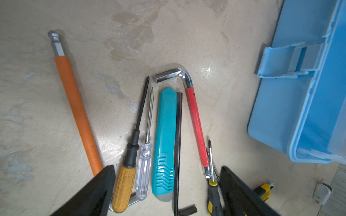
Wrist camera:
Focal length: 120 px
* **the red hex key at (195, 119) left/right of gripper:** right
* **side offset from the gripper to the black hex key at (179, 140):** right by 2.0 centimetres
* **lateral and vertical gripper move to the orange-handled screwdriver at (125, 184):** left by 4.8 centimetres, down by 6.0 centimetres
* **the orange hex key at (75, 97) offset from fingertips:** left by 9.3 centimetres, up by 3.8 centimetres, forward by 5.4 centimetres
* **sideways move to the teal utility knife at (165, 140):** right by 0.1 centimetres
* **TCP approach offset of the teal utility knife at (165, 140):** 6.5 centimetres
